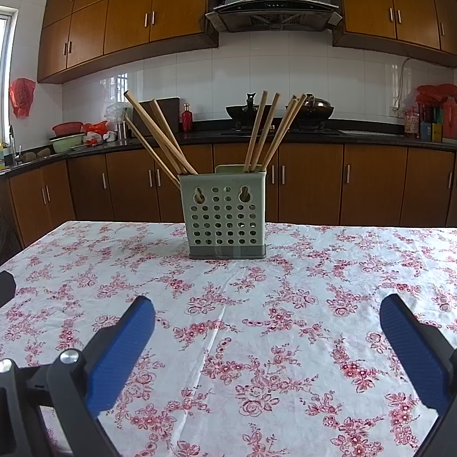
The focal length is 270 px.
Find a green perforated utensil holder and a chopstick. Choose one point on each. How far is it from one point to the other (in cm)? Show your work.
Green perforated utensil holder: pixel (223, 204), depth ≈ 40.2 cm
Chopstick: pixel (250, 149), depth ≈ 36.0 cm
Gap across the image ≈ 8.5 cm
Depth gap = 40.2 − 36.0 = 4.2 cm
Straight-line distance = √(gap across the image² + depth gap²) = √(8.5² + 4.2²) = 9.5 cm
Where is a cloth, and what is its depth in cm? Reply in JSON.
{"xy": [268, 391], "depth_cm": 20.6}
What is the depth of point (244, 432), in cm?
16.6
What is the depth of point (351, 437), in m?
0.157
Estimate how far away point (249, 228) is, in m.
0.420
